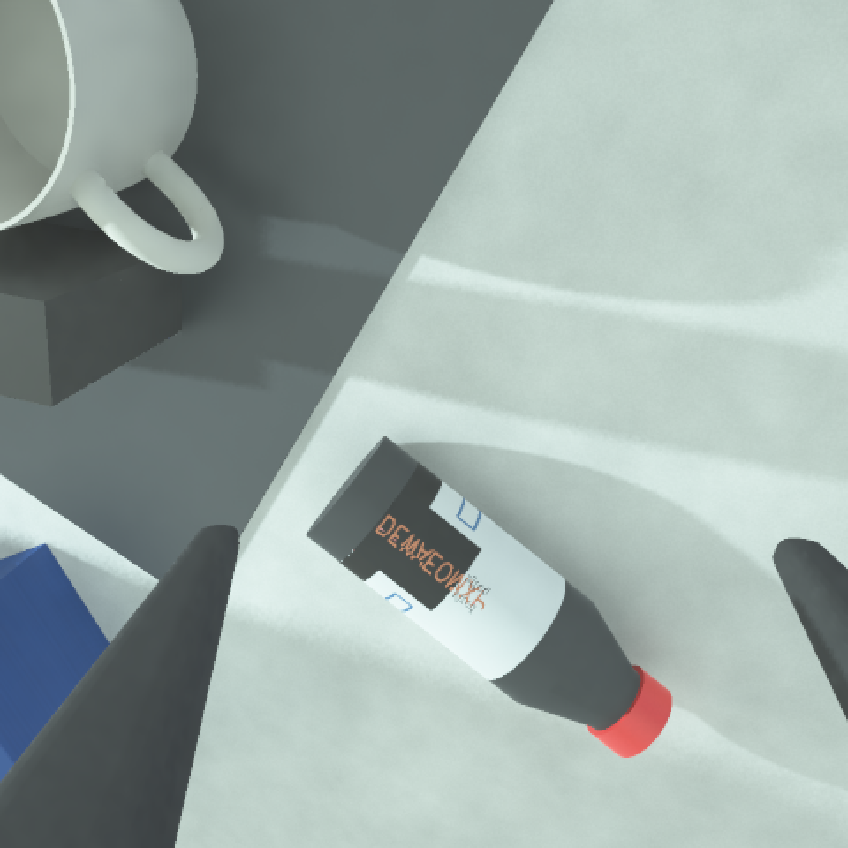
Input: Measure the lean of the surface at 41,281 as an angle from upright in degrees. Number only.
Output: 0
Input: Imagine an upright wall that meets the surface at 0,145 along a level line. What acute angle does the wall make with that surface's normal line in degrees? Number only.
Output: 84
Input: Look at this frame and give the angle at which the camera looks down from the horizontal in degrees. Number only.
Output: 63
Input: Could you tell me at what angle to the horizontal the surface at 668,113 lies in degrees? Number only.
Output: 0
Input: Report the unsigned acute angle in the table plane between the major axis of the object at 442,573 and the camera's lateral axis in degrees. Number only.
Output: 37
